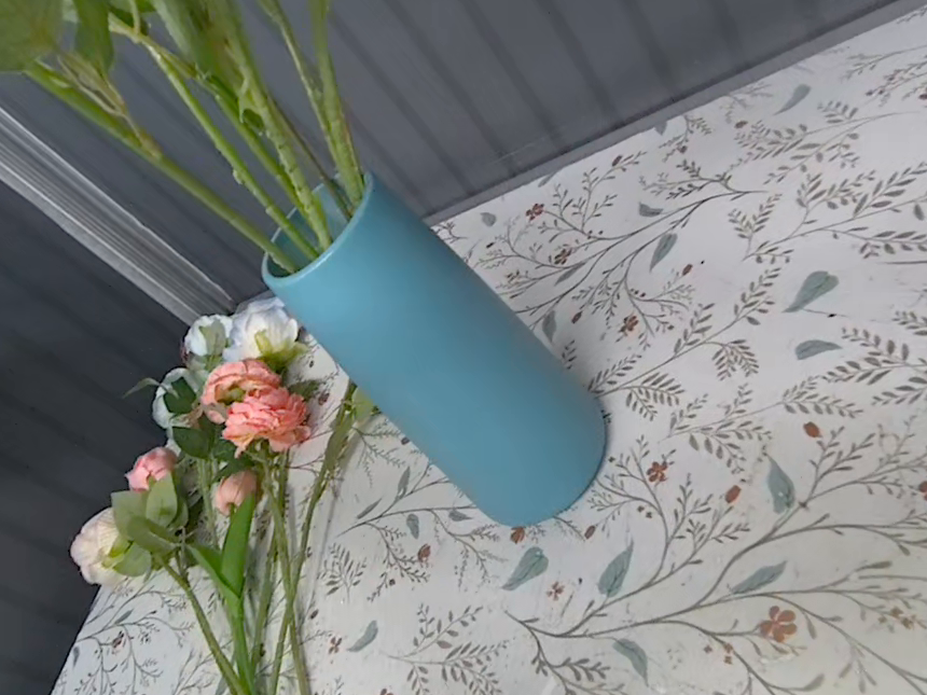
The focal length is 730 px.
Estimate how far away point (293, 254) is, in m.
0.356
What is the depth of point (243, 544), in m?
0.607
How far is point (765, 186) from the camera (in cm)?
48.2
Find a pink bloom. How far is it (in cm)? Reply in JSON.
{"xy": [267, 418], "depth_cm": 64.7}
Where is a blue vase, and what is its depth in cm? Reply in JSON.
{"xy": [404, 315], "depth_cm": 34.3}
